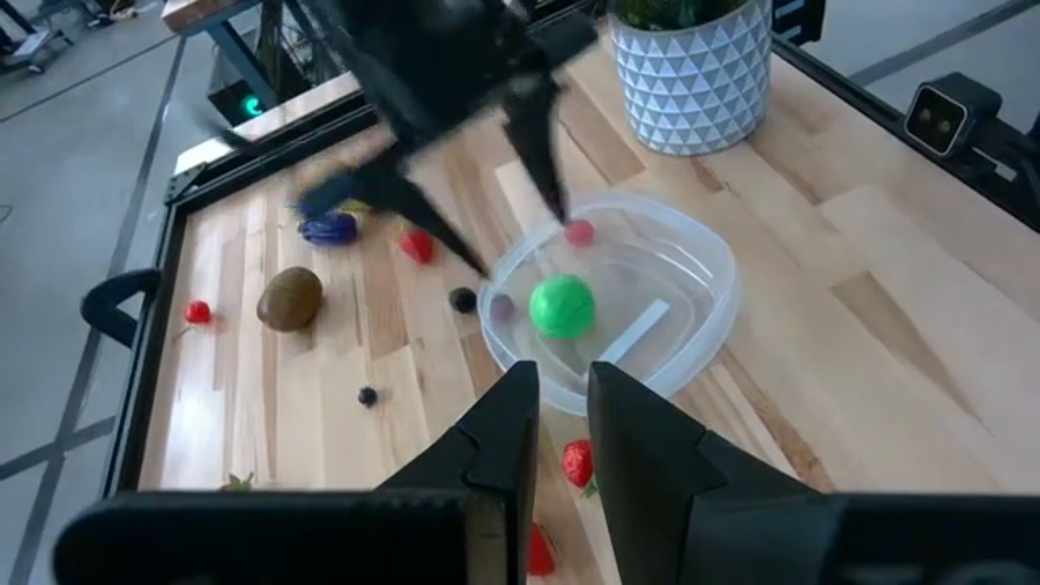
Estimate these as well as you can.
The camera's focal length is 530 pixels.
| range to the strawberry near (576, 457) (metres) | 0.331 |
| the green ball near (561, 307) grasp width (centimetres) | 4.7 |
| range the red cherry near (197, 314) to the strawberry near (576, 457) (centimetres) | 44.9 |
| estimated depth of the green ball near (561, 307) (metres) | 0.387 |
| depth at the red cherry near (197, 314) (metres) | 0.555 |
